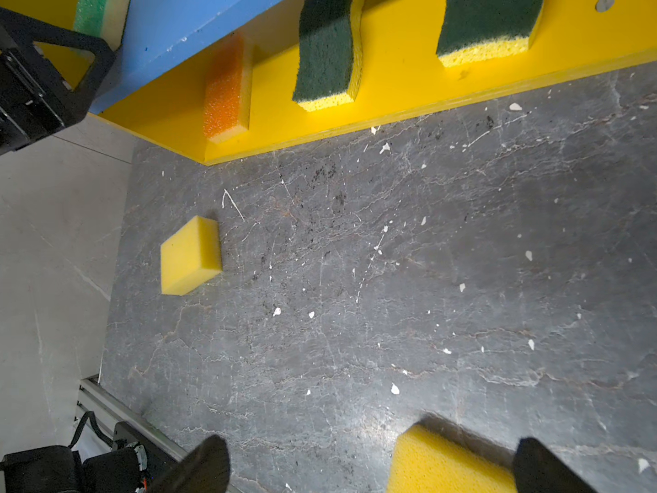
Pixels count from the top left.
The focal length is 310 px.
Q: Is the gap between the fingertips and the bottom board at (404, 95) smaller than 7.9 inches? (Y/N)
A: N
Q: how much do we shift the wrist sideways to center the fingers on the orange sponge at (226, 90)
A rough figure will do. Reply in plain English.
A: 7 inches left.
Q: After a 8.1 inches push forward along its pointing axis, is the end effector still shy of the orange sponge at (226, 90)? (Y/N)
A: Y
